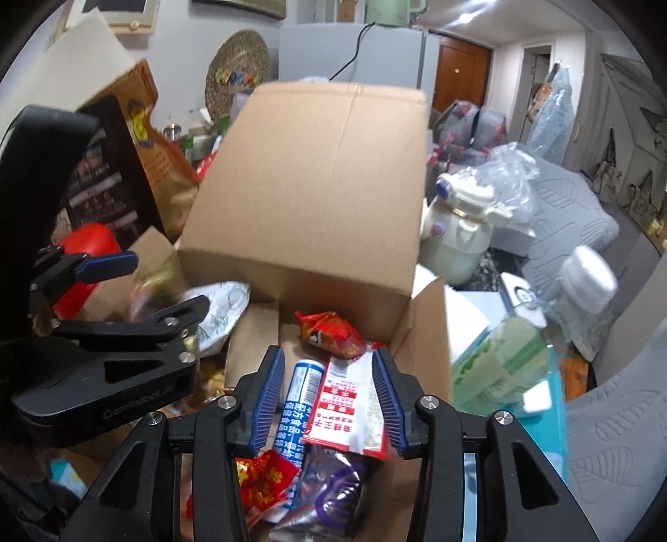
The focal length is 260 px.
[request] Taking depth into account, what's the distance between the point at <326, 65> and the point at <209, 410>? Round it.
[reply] Approximately 35 inches.
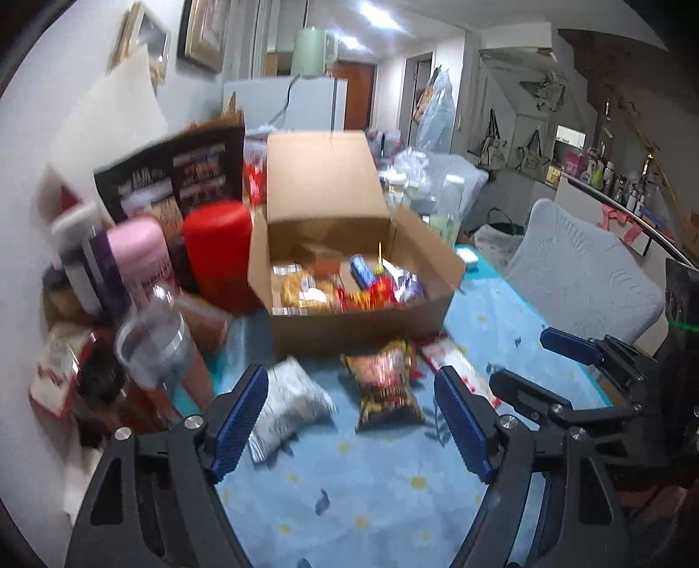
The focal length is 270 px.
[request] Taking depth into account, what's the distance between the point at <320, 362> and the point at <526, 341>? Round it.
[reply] Approximately 13 inches.
